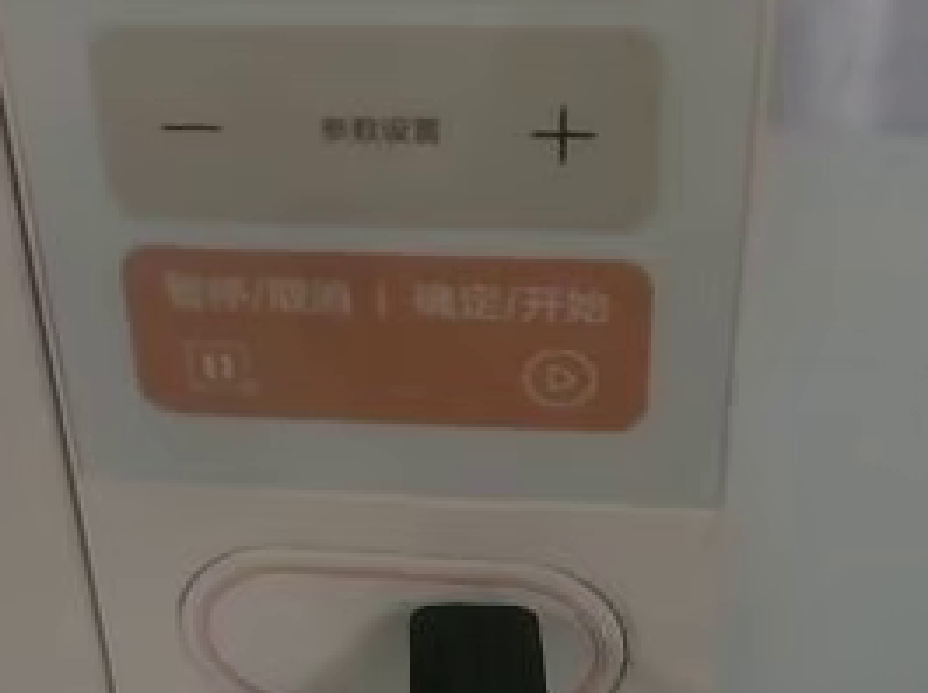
Measured from the camera, the wide blank cream button @ <341, 624> is 176 mm away.
The physical length of the orange button @ <379, 334> comes to roughly 58 mm.
The distance from the camera to the orange button @ <379, 334> is 154 mm.
